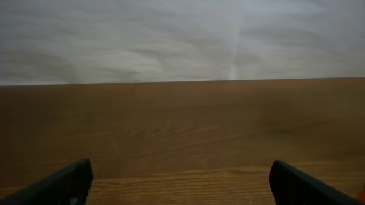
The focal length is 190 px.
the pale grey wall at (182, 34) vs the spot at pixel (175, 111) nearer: The spot at pixel (175, 111).
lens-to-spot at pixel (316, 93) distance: 58.9 cm.
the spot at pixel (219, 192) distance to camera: 28.0 cm.
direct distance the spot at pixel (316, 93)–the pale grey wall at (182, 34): 46.9 cm.
